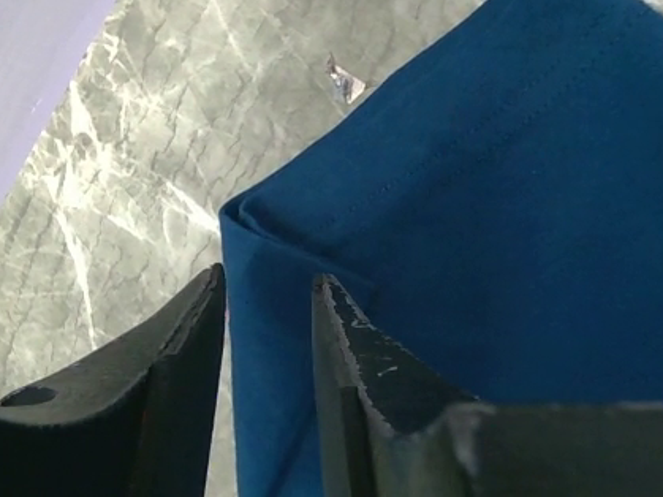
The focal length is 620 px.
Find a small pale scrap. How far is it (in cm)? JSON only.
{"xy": [348, 86], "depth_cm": 17.5}
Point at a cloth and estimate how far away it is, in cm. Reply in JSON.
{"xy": [559, 204], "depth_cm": 14.6}
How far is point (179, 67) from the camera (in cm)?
20.0
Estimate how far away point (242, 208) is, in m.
0.180
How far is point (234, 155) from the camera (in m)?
0.189
